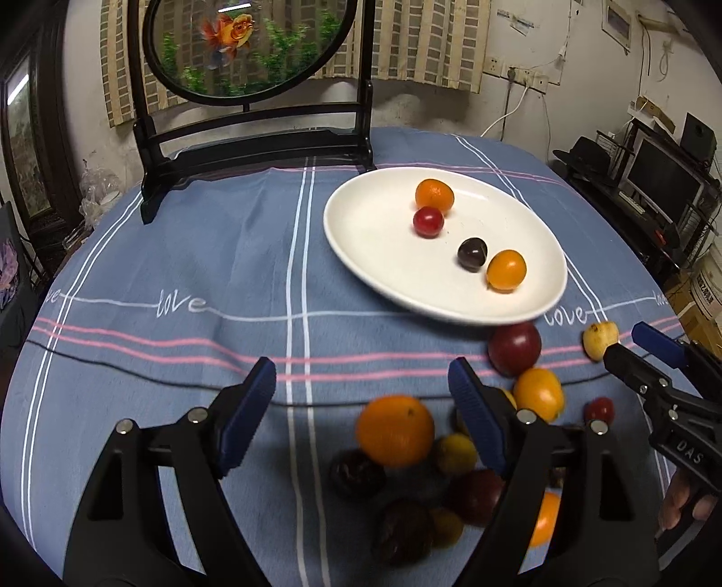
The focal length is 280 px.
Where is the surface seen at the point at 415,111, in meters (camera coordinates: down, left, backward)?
(-0.666, -0.209, -0.890)

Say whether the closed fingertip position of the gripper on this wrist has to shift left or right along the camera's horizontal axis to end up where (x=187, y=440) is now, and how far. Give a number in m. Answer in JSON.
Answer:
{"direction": "left", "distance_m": 0.048}

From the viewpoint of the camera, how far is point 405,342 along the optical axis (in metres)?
0.200

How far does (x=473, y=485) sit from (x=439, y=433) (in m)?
0.048

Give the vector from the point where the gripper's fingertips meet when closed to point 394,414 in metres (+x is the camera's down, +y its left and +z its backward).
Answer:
(0.032, -0.018, -0.004)

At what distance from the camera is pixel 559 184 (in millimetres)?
405

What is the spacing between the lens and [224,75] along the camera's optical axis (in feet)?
0.857

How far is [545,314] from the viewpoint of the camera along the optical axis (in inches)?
8.57

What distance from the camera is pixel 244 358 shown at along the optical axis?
0.603ft

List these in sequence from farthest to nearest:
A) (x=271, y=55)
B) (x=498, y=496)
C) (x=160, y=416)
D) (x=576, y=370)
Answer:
1. (x=271, y=55)
2. (x=576, y=370)
3. (x=160, y=416)
4. (x=498, y=496)

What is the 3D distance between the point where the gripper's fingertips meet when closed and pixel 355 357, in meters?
0.062

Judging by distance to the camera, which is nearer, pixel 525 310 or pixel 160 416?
pixel 160 416

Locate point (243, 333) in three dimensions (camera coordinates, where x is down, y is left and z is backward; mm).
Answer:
(36, 91, -199)

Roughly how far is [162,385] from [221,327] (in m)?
0.069

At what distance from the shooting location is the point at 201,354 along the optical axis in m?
0.167

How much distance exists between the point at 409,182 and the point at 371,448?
30.5cm

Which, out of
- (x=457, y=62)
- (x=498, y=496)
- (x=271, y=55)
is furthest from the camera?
(x=457, y=62)

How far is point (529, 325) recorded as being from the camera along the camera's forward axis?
0.562ft

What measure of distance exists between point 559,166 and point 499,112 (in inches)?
17.53

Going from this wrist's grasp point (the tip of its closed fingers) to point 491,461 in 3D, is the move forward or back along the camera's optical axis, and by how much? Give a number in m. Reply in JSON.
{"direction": "back", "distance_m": 0.066}

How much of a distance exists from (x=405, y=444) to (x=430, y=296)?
129 millimetres

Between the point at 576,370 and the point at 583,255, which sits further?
the point at 583,255

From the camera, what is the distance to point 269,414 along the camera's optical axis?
156 mm

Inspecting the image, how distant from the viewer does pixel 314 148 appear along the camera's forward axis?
37.2cm

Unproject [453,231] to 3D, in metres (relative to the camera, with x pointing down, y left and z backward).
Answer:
(-0.062, -0.104, -0.292)

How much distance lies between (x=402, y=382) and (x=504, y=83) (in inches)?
47.06

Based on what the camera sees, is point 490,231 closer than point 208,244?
No
